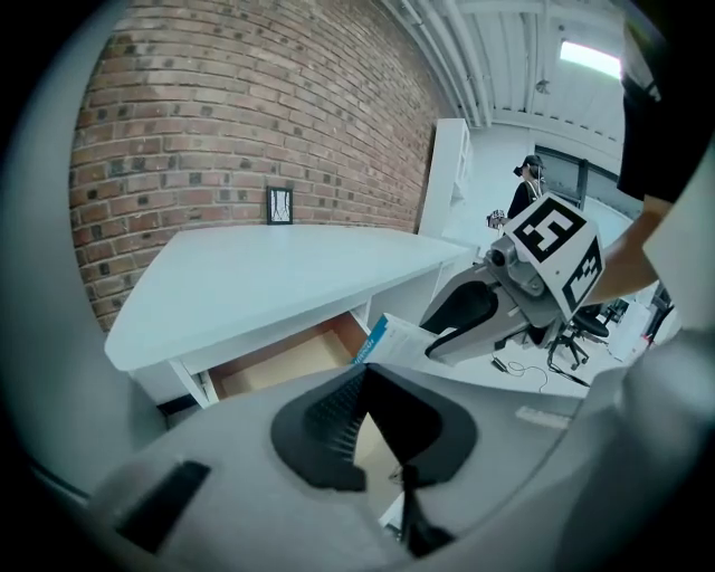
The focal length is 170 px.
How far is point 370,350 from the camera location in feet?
0.530

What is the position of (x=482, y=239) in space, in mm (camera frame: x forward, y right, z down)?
(2102, 1693, -638)

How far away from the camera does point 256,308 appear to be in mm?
125

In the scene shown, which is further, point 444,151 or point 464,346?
point 444,151

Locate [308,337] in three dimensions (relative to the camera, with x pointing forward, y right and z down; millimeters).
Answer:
(378, -129, 127)

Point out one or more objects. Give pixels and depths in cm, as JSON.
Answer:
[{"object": "box", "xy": [385, 339], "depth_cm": 15.5}]

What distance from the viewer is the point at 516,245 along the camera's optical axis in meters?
0.127

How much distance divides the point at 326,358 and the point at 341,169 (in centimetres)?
87.3

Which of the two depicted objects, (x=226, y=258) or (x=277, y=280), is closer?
(x=277, y=280)

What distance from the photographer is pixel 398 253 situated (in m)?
0.431

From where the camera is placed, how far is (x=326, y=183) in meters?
0.755

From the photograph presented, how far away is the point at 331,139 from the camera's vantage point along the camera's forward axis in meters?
0.662

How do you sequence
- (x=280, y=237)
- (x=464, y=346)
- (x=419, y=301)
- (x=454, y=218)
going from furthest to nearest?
(x=454, y=218) > (x=419, y=301) > (x=280, y=237) > (x=464, y=346)

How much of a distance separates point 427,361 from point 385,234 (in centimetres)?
75.1

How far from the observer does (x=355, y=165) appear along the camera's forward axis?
838 mm

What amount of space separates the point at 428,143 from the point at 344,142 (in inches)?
45.18

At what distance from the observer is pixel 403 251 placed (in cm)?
45.3

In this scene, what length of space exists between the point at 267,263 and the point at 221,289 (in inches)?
3.71
